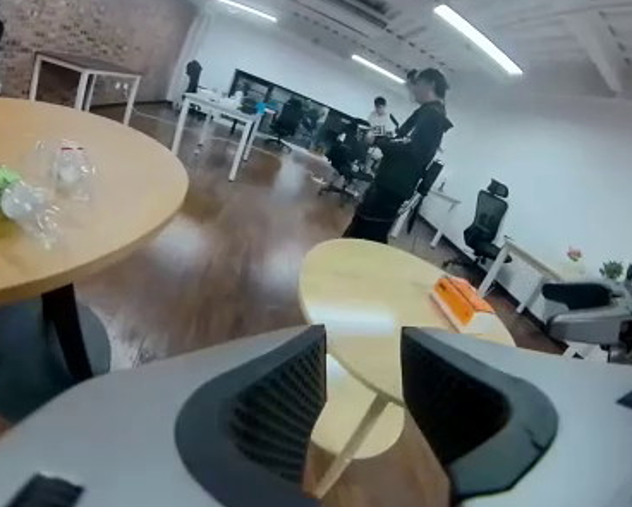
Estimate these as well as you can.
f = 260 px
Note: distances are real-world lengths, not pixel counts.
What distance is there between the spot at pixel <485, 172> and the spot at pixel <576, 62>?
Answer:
193 centimeters.
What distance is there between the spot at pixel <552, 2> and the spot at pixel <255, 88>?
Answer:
504 centimeters.
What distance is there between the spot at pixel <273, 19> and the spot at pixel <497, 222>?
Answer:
507 centimeters.
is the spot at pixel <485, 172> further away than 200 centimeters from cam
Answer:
Yep.
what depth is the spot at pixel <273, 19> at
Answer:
360 centimeters.
